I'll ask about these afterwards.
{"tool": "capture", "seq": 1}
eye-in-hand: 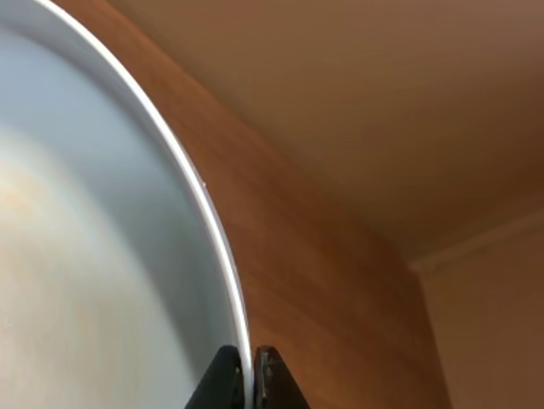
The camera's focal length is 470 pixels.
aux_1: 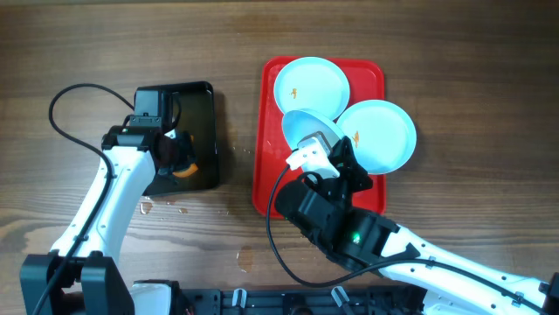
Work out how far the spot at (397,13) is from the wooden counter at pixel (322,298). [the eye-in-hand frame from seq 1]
13.7 inches
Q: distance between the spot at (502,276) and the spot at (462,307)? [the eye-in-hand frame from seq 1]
3.1 inches
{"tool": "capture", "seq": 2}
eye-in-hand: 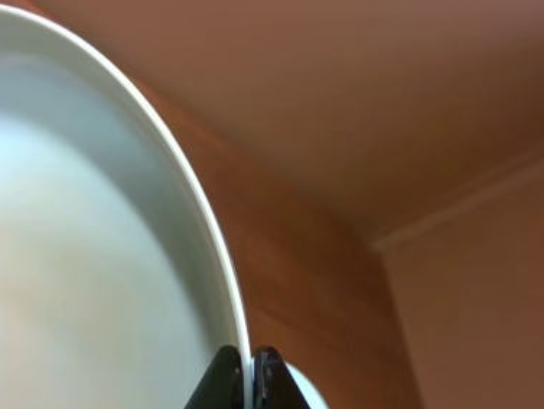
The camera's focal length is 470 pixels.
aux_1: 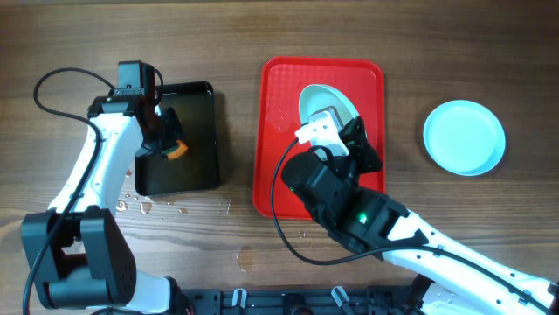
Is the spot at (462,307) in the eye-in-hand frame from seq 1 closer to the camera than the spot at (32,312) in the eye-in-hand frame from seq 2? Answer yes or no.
no
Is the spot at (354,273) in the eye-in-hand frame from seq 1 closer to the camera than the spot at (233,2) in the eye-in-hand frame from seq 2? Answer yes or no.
no
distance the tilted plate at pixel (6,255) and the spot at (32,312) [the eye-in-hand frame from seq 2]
0.6 inches
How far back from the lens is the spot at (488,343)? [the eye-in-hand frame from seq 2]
27.1 inches
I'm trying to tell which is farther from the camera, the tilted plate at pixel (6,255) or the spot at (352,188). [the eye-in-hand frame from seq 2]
the spot at (352,188)
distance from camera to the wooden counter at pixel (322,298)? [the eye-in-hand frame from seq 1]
22.8 inches
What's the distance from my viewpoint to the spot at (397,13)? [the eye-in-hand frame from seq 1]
21.4 inches
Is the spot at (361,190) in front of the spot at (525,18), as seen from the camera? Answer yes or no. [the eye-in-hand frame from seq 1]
no
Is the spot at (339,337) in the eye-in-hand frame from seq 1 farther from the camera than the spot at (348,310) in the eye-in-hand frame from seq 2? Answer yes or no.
no
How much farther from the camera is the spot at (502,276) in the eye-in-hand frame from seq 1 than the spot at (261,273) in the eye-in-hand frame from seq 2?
7.7 inches
